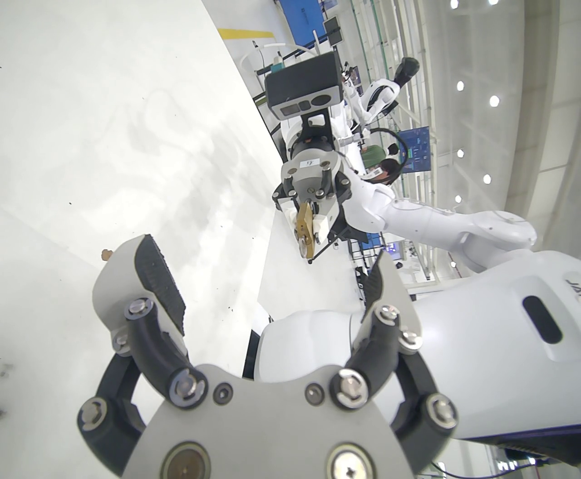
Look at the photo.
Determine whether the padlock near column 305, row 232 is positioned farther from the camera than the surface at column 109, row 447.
Yes
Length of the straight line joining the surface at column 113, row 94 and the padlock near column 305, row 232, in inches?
10
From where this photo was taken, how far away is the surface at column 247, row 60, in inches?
99
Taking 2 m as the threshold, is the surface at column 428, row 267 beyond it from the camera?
Yes
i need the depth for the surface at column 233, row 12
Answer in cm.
242
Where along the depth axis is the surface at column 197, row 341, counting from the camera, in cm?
26
